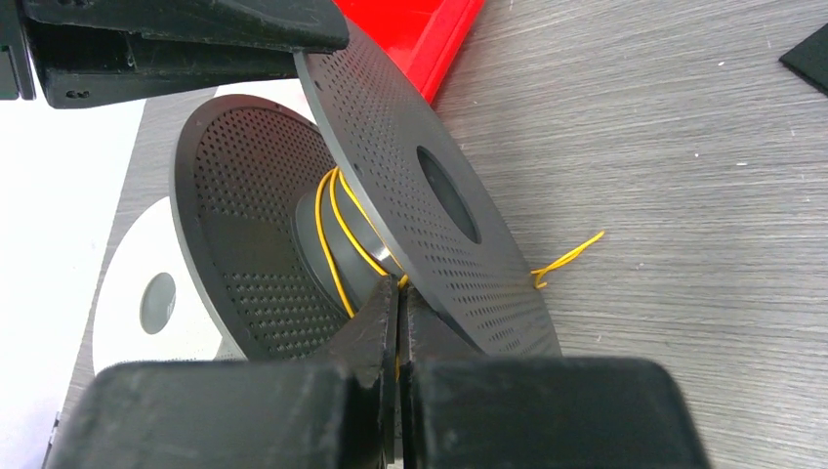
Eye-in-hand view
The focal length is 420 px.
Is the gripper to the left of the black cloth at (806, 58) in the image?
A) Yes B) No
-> A)
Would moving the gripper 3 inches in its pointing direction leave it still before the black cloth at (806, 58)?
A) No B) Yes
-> B)
